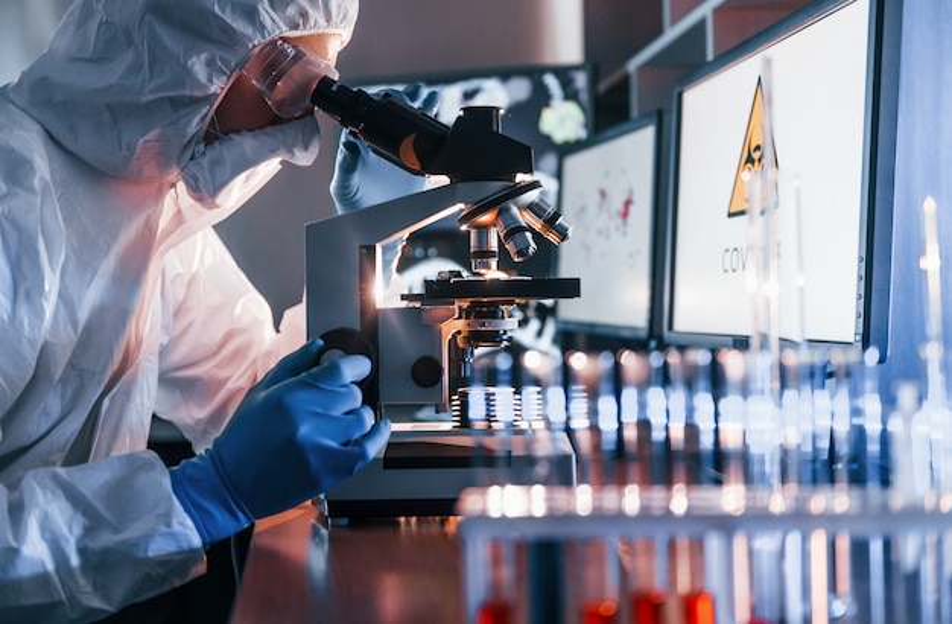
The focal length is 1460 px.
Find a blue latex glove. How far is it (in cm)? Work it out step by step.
Pixel: (282, 445)
Edge pixels: (190, 516), (370, 369)
Size in the image = √((370 - 190)² + (516 - 369)²) = 232 px
Actual size ≈ 19.3 cm
Depth = focal length · actual size / size in the image = 1460 · 19.3 / 232 = 121.5 cm
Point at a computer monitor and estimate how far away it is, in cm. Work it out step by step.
Pixel: (612, 229)
Edge pixels: (606, 335), (618, 125)
Size in the image = √((618 - 606)² + (335 - 125)²) = 210 px
Actual size ≈ 29.2 cm
Depth = focal length · actual size / size in the image = 1460 · 29.2 / 210 = 203.0 cm
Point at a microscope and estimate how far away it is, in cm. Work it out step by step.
Pixel: (437, 312)
Edge pixels: (425, 114), (446, 513)
Size in the image = √((446 - 425)² + (513 - 114)²) = 400 px
Actual size ≈ 35.5 cm
Depth = focal length · actual size / size in the image = 1460 · 35.5 / 400 = 129.6 cm
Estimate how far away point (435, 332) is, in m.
1.300
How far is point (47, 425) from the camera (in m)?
1.383
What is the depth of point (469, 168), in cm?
127.9
